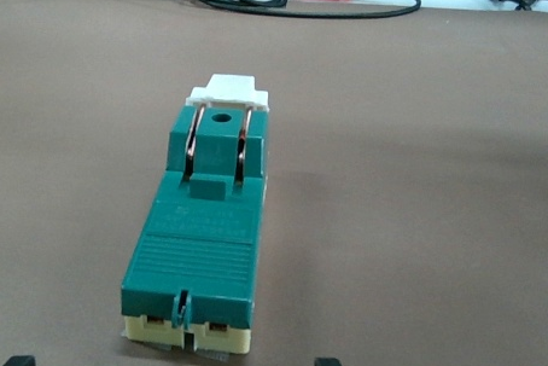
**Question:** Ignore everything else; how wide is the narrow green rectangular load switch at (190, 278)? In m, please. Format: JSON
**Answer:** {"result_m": 0.043}

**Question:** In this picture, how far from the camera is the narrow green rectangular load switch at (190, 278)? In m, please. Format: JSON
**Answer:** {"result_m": 0.156}

